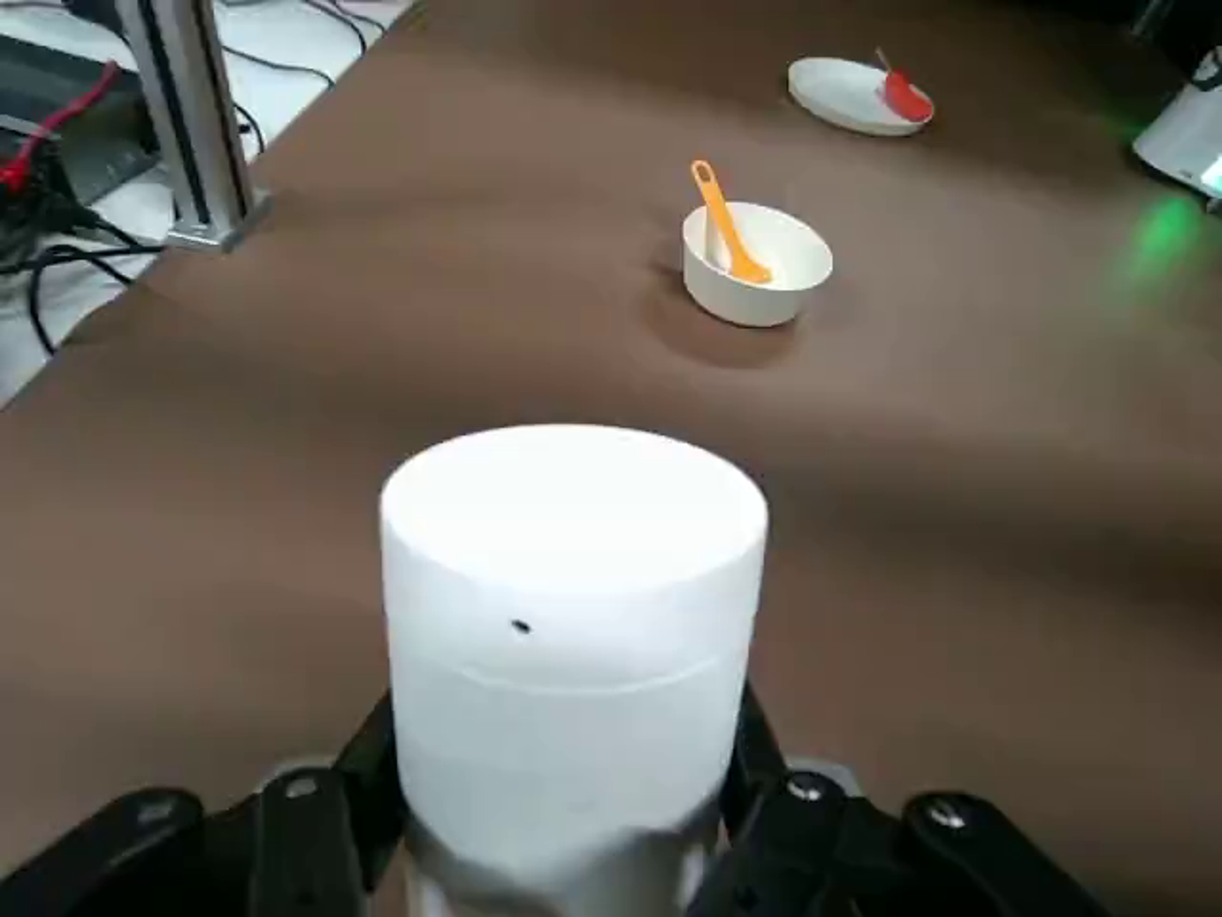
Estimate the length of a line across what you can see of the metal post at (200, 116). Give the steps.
Physical size ≈ 5.3 cm
Edge pixels: (153, 127), (235, 109)
Apparent size = √((235 - 153)² + (127 - 109)²) = 84 px
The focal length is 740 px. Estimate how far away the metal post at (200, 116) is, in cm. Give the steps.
Depth = focal length · physical size / apparent size = 740 · 5.3 / 84 = 46.7 cm
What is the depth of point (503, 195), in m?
0.646
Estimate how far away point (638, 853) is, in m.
0.099
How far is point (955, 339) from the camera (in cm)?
61.2
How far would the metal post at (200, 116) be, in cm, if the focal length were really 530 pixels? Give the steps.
Depth = focal length · physical size / apparent size = 530 · 5.3 / 84 = 33.4 cm
